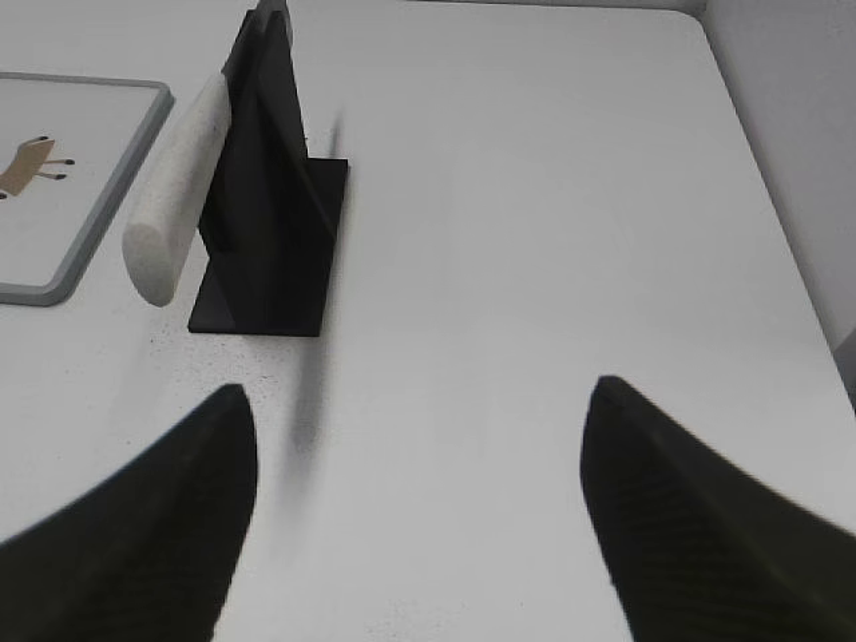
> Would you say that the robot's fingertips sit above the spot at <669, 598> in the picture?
yes
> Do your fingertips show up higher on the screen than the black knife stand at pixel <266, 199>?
no
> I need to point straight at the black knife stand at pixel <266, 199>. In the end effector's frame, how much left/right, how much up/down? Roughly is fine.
left 8 centimeters / down 3 centimeters
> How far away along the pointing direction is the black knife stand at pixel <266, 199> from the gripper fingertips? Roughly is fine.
26 centimeters
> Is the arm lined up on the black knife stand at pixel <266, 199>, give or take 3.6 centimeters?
no
